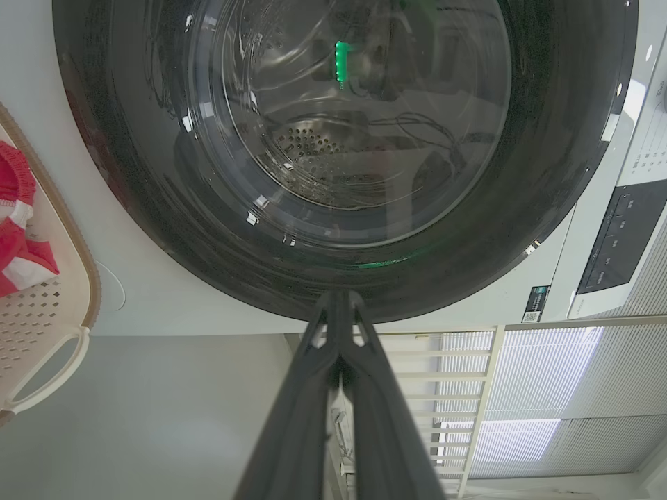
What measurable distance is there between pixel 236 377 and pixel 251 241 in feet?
3.000

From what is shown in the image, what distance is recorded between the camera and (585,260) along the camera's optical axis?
1.338 ft

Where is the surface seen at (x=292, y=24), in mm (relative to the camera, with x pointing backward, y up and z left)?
(-342, 222, 40)

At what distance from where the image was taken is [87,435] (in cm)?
56.6

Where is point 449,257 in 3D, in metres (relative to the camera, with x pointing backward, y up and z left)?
(-0.383, -0.010, -0.135)

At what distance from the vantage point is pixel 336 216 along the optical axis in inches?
16.74

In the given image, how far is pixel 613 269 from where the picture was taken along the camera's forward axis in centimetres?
41.7

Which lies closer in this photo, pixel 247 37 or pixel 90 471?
pixel 247 37

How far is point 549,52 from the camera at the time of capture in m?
0.277

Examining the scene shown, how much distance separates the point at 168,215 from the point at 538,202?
1.274 ft

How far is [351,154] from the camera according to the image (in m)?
0.396

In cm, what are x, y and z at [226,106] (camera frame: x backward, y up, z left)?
(-37.4, 15.4, 11.3)

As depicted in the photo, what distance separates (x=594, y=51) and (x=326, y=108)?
248 mm

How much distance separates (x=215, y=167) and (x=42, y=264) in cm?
23.5

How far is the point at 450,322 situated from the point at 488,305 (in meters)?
0.058

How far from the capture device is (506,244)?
0.362 m

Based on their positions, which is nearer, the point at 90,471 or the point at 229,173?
the point at 229,173

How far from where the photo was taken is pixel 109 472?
1.971ft

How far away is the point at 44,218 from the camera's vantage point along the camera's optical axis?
39.9 cm

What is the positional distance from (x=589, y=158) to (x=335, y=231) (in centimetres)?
27.3

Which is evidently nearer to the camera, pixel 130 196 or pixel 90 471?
pixel 130 196
